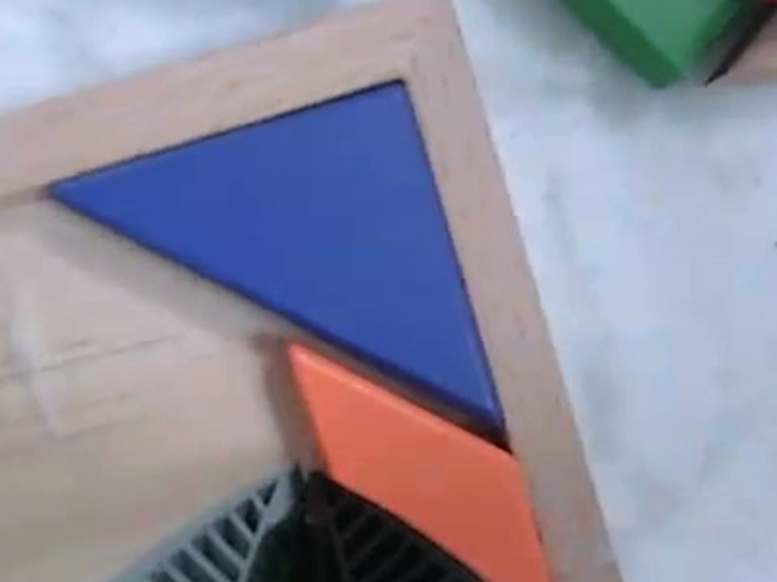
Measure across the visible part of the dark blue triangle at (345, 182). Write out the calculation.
True size ≈ 3.5 cm
Edge pixels: (275, 312), (399, 82)
Apparent size = √((399 - 275)² + (312 - 82)²) = 261 px
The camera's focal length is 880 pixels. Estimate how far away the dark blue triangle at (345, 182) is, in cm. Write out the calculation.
Distance from the camera = focal length × true size / apparent size = 880 × 3.5 / 261 = 11.8 cm
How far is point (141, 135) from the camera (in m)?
0.114
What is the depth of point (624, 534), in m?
0.133
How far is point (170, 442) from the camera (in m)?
0.122
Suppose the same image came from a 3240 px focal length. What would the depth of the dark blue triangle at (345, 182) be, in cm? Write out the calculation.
Distance from the camera = focal length × true size / apparent size = 3240 × 3.5 / 261 = 43.4 cm
